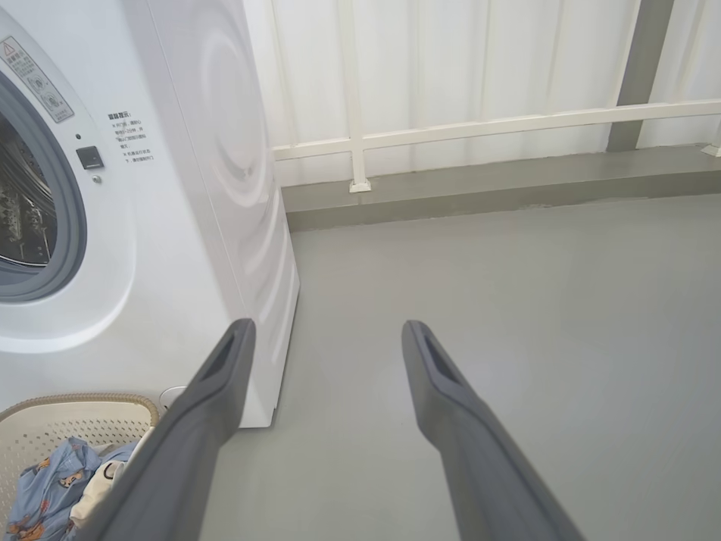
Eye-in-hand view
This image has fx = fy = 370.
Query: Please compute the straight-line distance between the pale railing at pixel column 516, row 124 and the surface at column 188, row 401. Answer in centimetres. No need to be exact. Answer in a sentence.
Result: The distance of the pale railing at pixel column 516, row 124 from the surface at column 188, row 401 is about 142 centimetres.
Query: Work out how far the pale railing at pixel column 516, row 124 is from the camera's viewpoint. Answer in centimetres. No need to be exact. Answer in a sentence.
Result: In this image, the depth of the pale railing at pixel column 516, row 124 is roughly 129 centimetres.
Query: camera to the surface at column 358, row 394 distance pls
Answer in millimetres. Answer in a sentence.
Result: Along the camera's viewing axis, the surface at column 358, row 394 is 674 millimetres out.
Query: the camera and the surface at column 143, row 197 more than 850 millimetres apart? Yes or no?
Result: No.
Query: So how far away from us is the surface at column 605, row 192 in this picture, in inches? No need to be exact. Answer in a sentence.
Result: Relative to the camera, the surface at column 605, row 192 sits at a depth of 48 inches.
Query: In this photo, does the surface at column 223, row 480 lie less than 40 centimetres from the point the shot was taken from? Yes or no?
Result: No.
